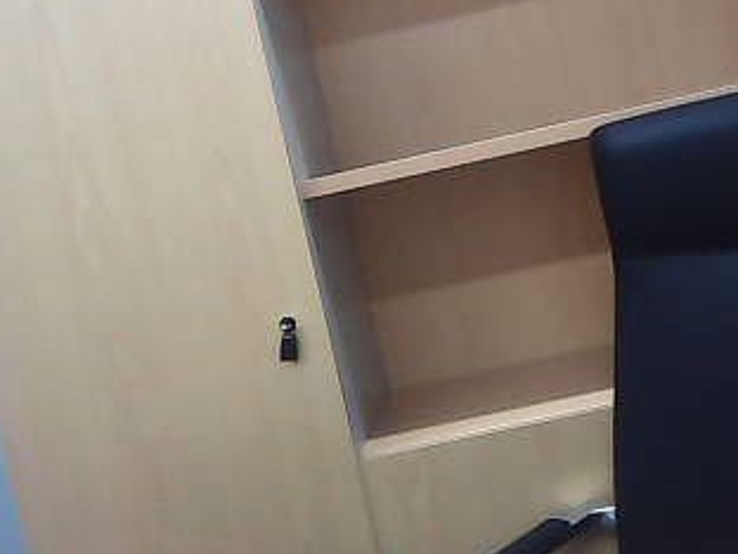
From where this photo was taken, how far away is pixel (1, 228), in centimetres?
Pixel (1, 228) sits about 158.6 cm away.
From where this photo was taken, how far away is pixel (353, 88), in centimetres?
Pixel (353, 88) sits about 189.3 cm away.
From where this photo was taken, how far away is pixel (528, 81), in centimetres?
Pixel (528, 81) sits about 186.0 cm away.
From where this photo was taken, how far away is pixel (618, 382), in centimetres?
Pixel (618, 382) sits about 145.0 cm away.
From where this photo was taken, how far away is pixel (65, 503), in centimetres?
Pixel (65, 503) sits about 163.2 cm away.
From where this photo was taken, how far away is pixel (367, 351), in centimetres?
Pixel (367, 351) sits about 183.6 cm away.
